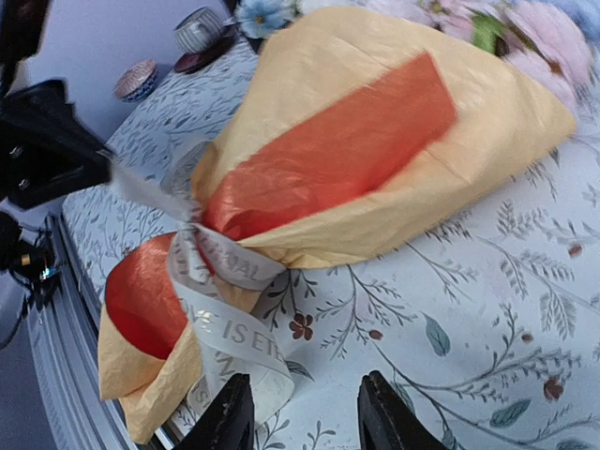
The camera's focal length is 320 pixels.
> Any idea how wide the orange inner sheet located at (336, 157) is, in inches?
1.8 inches.
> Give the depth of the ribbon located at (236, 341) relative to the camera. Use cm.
13.6 centimeters.
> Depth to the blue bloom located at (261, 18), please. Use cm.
30.4 centimeters.
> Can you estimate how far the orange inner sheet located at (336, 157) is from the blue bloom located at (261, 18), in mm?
255 millimeters.
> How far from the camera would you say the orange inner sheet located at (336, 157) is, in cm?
15.2 centimeters.
